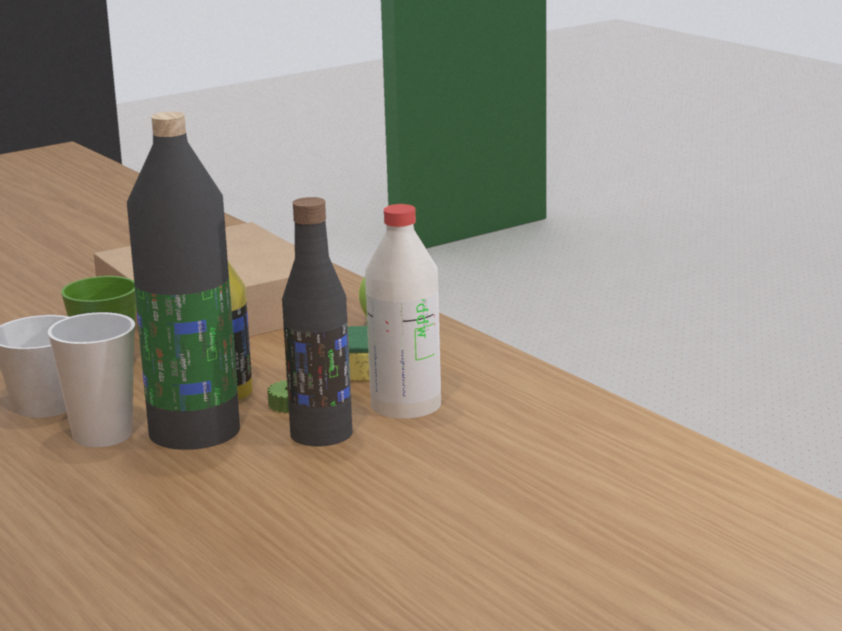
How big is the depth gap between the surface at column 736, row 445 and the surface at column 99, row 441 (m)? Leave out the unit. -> 1.9
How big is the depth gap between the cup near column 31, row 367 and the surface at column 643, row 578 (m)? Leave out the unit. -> 0.3
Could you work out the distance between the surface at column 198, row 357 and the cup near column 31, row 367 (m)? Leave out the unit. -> 0.2
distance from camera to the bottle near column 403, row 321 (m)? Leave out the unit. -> 1.6
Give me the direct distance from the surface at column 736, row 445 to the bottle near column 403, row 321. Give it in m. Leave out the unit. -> 2.0
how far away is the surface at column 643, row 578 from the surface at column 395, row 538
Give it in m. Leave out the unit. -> 0.2
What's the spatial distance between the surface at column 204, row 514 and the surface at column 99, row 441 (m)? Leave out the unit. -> 0.2
